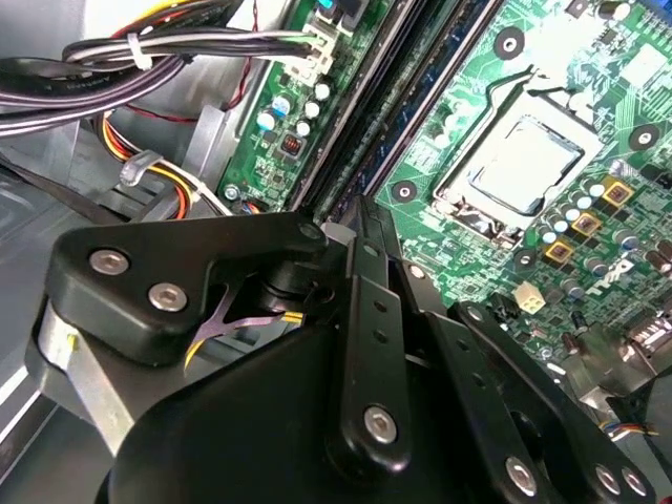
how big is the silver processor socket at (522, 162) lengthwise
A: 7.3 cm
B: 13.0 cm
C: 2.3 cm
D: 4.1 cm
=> A
